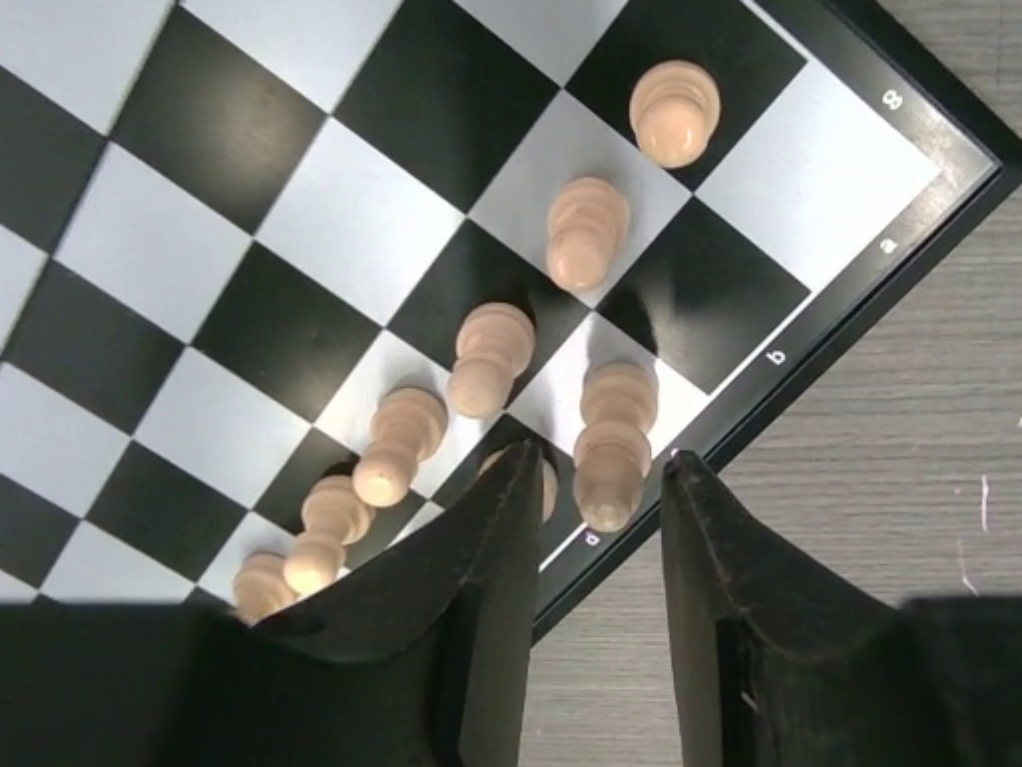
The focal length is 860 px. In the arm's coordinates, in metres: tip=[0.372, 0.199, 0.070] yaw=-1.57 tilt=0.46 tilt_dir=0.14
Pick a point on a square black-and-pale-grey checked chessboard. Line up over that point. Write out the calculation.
Square black-and-pale-grey checked chessboard: at (198, 112)
Where the gripper would land: (602, 423)
Offset right in the image ≈ -0.078 m
Offset up in the image ≈ 0.055 m
Image right, in the arm's axes = (cos(yaw), sin(yaw)) = (cos(-1.57), sin(-1.57)) = (0.001, -1.000)
Image up, in the arm's axes = (-sin(yaw), cos(yaw)) = (1.000, 0.001)
Move = offset right × image right + offset up × image up = -0.078 × (0.001, -1.000) + 0.055 × (1.000, 0.001) = (0.055, 0.078) m
Target = tip + move = (0.372, 0.199) + (0.055, 0.078) = (0.427, 0.277) m
Distance to move = √(0.055² + 0.078²) = 0.095 m
Lined up to begin with (within 0.02 m)? 0.095 ≥ 0.02, so no
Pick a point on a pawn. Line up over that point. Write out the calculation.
Pawn: at (409, 423)
Where the gripper would land: (602, 423)
Offset right in the image ≈ -0.042 m
Offset up in the image ≈ -0.007 m
Image right, in the arm's axes = (cos(yaw), sin(yaw)) = (cos(-1.57), sin(-1.57)) = (0.001, -1.000)
Image up, in the arm's axes = (-sin(yaw), cos(yaw)) = (1.000, 0.001)
Move = offset right × image right + offset up × image up = -0.042 × (0.001, -1.000) + (-0.007) × (1.000, 0.001) = (-0.007, 0.042) m
Target = tip + move = (0.372, 0.199) + (-0.007, 0.042) = (0.365, 0.241) m
Distance to move = √((-0.007)² + 0.042²) = 0.043 m
Lined up to begin with (within 0.02 m)? 0.043 ≥ 0.02, so no
